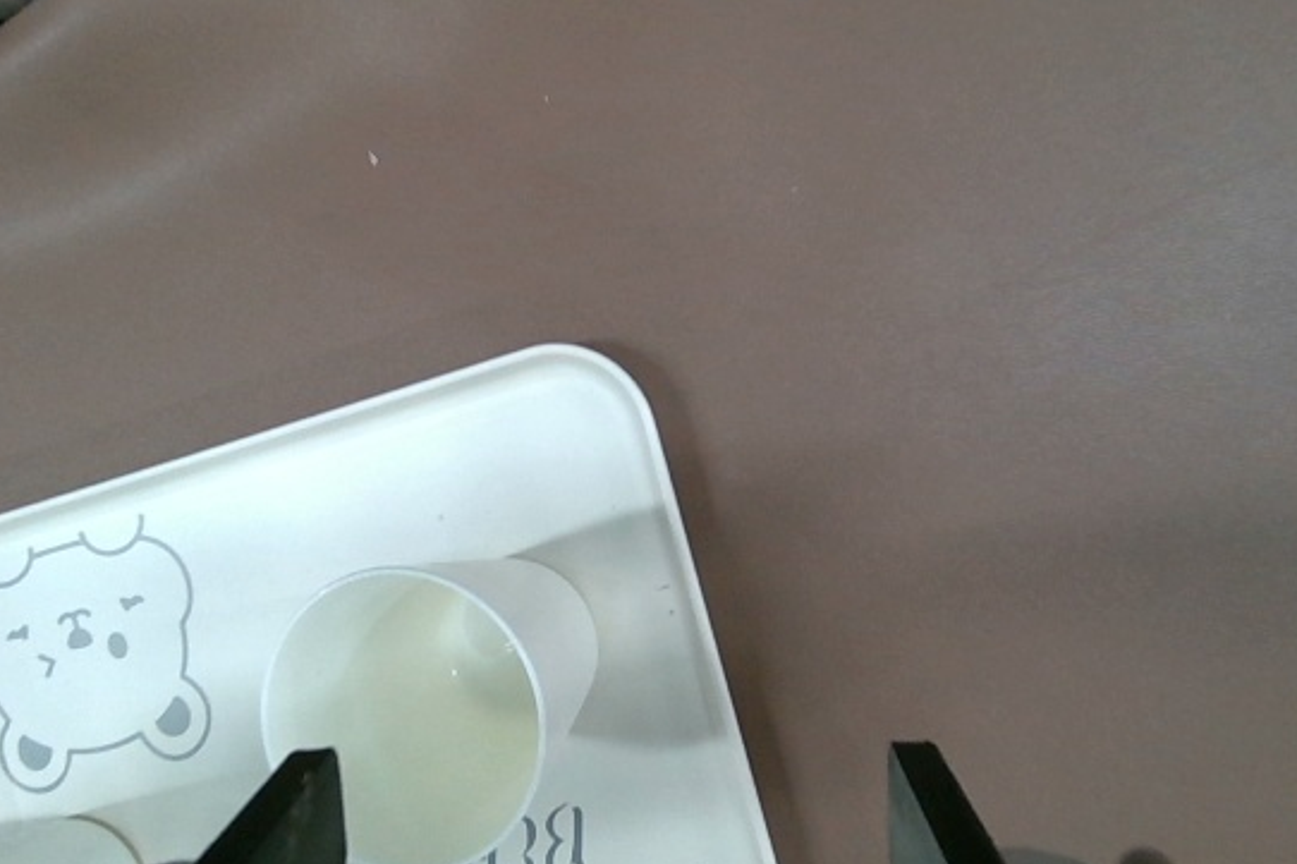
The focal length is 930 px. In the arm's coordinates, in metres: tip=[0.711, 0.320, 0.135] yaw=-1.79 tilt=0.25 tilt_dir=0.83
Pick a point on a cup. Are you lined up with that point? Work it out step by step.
Cup: at (443, 676)
Where the gripper would land: (731, 612)
Error right in the image ~ -0.098 m
Error up in the image ~ -0.024 m
Image right, in the arm's axes = (cos(yaw), sin(yaw)) = (cos(-1.79), sin(-1.79)) = (-0.217, -0.976)
Image up, in the arm's axes = (-sin(yaw), cos(yaw)) = (0.976, -0.217)
Move = error right * image right + error up * image up = -0.098 * (-0.217, -0.976) + (-0.024) * (0.976, -0.217) = (-0.002, 0.101) m
New position = tip + move = (0.711, 0.320) + (-0.002, 0.101) = (0.709, 0.421) m
Distance to move = sqrt((-0.002)**2 + 0.101**2) = 0.101 m
Lined up (within 0.02 m)? 0.101 >= 0.02, so no
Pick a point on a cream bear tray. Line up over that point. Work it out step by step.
Cream bear tray: at (139, 597)
Where the gripper would land: (731, 612)
Error right in the image ~ -0.219 m
Error up in the image ~ -0.001 m
Image right, in the arm's axes = (cos(yaw), sin(yaw)) = (cos(-1.79), sin(-1.79)) = (-0.217, -0.976)
Image up, in the arm's axes = (-sin(yaw), cos(yaw)) = (0.976, -0.217)
Move = error right * image right + error up * image up = -0.219 * (-0.217, -0.976) + (-0.001) * (0.976, -0.217) = (0.047, 0.214) m
New position = tip + move = (0.711, 0.320) + (0.047, 0.214) = (0.758, 0.534) m
Distance to move = sqrt(0.047**2 + 0.214**2) = 0.219 m
Lined up before the move (within 0.02 m)? 0.219 >= 0.02, so no
